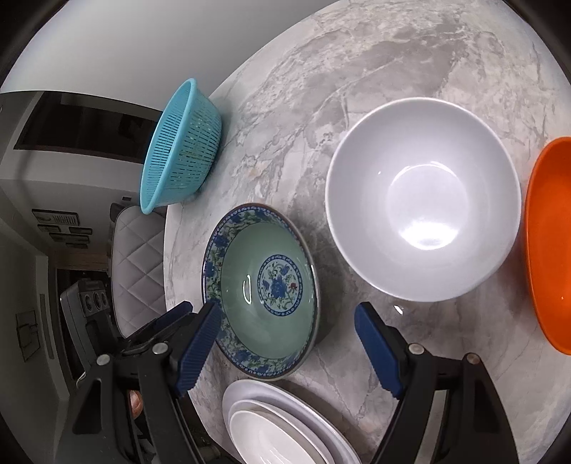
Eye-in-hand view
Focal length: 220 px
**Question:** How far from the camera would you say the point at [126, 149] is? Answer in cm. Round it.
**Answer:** ~251cm

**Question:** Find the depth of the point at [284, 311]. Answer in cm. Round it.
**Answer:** ~20cm

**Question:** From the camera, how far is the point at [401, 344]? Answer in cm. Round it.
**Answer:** ~8cm

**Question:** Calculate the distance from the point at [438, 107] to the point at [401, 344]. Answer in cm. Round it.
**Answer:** ~12cm

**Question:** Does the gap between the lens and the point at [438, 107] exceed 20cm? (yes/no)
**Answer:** No

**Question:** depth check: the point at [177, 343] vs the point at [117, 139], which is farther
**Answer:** The point at [117, 139]

